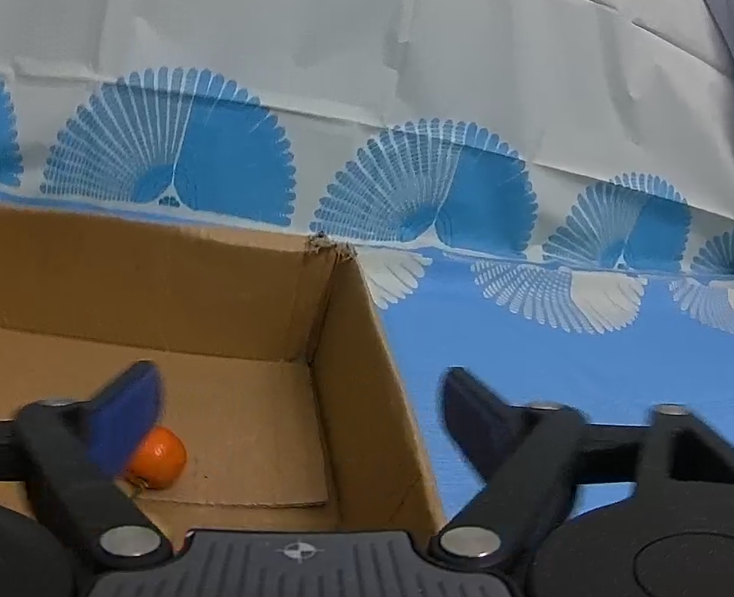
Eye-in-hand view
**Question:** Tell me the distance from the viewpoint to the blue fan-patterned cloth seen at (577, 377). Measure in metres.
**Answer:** 0.526 metres

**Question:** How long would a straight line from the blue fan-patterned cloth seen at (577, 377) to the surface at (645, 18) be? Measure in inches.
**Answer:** 19.1 inches

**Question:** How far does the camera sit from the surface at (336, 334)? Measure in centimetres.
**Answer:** 37.7 centimetres

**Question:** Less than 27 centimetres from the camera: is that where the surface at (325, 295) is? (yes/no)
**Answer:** No

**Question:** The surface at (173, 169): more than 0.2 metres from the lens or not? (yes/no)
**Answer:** Yes

